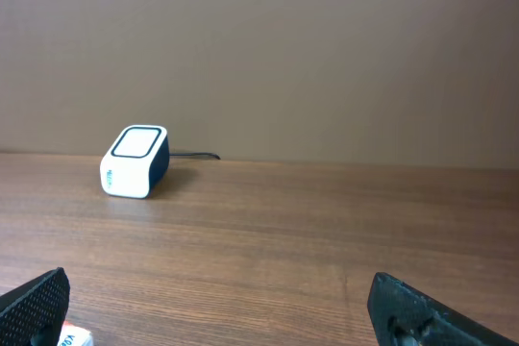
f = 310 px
The physical width of the white barcode scanner located at column 135, row 160 comes out to 4.4 in.
